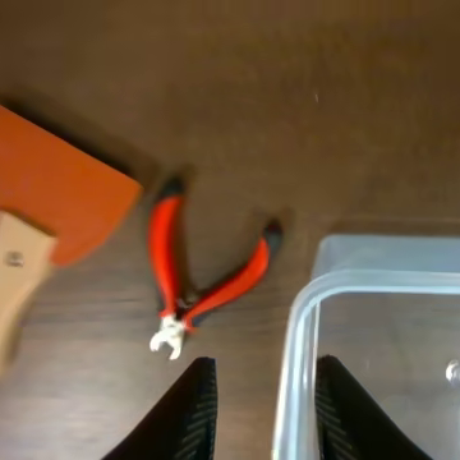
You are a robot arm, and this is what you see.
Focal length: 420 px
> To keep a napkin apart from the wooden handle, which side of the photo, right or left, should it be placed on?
right
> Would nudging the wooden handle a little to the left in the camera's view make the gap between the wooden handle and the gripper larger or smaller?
larger
